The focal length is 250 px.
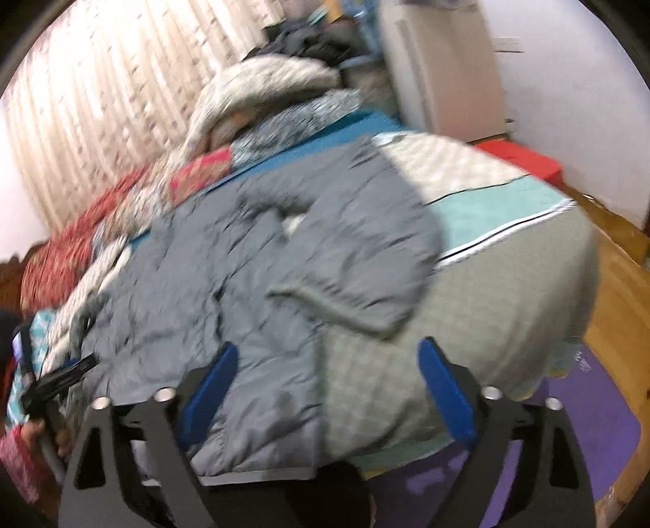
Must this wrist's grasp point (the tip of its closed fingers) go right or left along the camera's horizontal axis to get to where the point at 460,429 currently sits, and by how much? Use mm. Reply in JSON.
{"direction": "right", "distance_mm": 41}

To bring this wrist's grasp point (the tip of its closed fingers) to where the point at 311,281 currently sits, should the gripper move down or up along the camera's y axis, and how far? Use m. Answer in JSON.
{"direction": "up", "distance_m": 0.032}

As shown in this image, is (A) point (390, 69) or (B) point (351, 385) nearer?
(B) point (351, 385)

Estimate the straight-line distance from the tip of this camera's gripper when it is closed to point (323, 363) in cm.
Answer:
3.9

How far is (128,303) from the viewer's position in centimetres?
32.5

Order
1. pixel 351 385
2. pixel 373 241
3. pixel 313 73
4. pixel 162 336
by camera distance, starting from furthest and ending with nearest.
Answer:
pixel 313 73
pixel 162 336
pixel 373 241
pixel 351 385

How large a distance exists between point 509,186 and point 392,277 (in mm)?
202

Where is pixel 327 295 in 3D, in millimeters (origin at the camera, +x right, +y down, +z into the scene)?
(0, 15, 182)

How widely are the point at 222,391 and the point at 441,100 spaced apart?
804mm

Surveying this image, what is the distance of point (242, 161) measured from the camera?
26.92 inches

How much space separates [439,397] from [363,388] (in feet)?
0.22

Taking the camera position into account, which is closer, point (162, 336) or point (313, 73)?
point (162, 336)

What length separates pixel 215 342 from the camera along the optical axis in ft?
0.68

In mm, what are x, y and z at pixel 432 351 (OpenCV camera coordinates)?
(43, 31, 92)

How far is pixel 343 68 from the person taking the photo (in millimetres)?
662

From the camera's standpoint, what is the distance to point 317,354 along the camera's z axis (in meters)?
0.17

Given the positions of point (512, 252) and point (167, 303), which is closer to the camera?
point (512, 252)

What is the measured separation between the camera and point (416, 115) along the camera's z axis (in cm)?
64.9

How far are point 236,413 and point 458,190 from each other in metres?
0.30

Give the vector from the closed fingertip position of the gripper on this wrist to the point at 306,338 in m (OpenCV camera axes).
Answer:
(-0.016, 0.010, 0.049)

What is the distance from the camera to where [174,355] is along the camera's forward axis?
0.21 meters

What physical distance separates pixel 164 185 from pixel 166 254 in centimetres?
46.0

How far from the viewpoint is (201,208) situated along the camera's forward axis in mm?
483

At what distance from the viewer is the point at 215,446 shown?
0.14m

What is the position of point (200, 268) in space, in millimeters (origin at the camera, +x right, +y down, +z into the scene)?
(-167, -9, 299)

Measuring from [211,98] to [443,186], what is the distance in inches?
32.22

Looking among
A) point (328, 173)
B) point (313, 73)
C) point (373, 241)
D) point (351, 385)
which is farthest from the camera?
point (313, 73)
